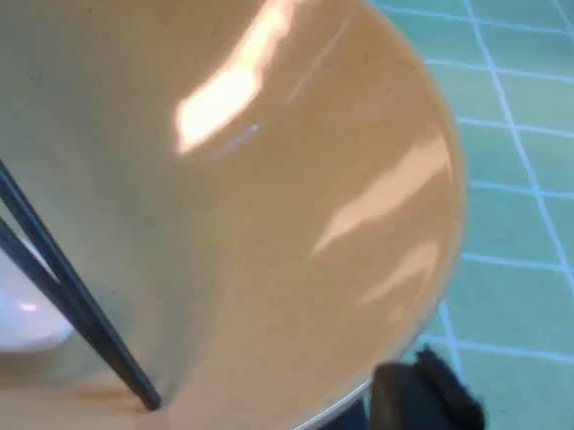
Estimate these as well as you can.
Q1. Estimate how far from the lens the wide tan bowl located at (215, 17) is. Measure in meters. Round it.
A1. Somewhere near 0.27 meters.

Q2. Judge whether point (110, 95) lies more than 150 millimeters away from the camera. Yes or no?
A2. Yes.

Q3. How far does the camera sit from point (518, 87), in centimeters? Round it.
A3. Looks like 42 centimeters.

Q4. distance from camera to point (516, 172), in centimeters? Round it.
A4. 37 centimeters or so.

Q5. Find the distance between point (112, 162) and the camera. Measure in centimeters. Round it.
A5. Around 28 centimeters.

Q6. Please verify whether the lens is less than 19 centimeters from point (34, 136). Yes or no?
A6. No.

